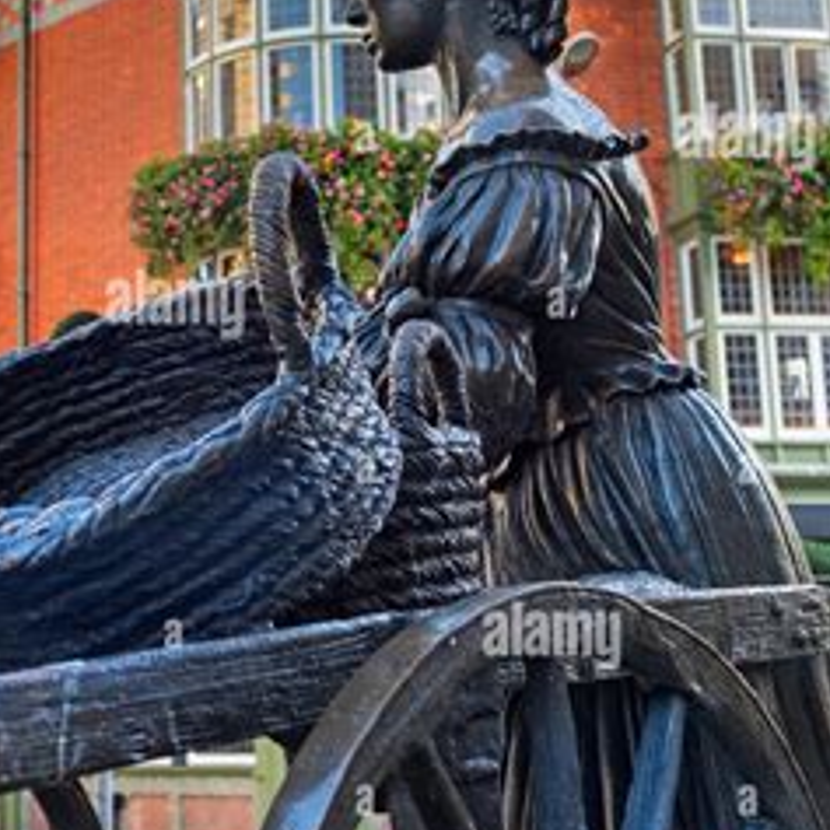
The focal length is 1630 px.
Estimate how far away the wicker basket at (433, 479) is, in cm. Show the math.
Edge pixels: (430, 320), (324, 621)
Real size ≈ 34.5 cm
Size in the image = √((430 − 324)² + (621 − 320)²) = 319 px
Distance = focal length × real size ÷ size in the image = 1630 × 34.5 ÷ 319 = 176.3 cm
